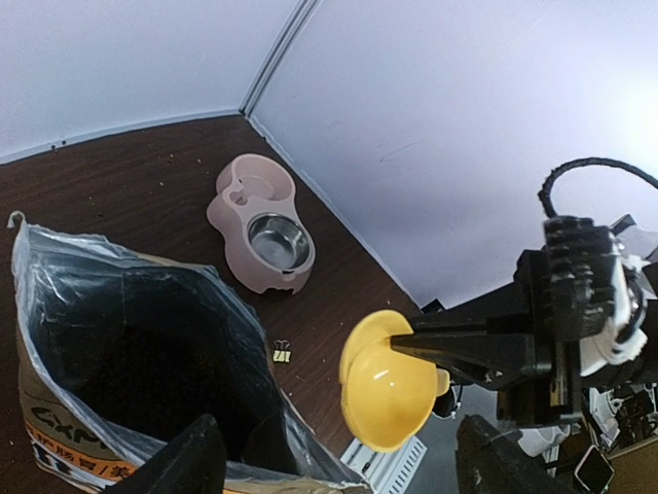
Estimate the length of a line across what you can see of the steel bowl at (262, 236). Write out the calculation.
True size ≈ 11.3 cm
Edges: (253, 221), (305, 261)
Size in pixels = √((305 - 253)² + (261 - 221)²) = 66 px
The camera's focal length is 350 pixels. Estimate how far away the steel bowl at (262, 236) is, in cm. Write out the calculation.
Depth = focal length · true size / size in pixels = 350 · 11.3 / 66 = 59.9 cm
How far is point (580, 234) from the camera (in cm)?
9.4
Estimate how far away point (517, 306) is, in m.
0.16
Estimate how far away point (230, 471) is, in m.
0.12
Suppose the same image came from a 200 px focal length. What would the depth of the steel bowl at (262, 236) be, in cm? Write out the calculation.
Depth = focal length · true size / size in pixels = 200 · 11.3 / 66 = 34.2 cm
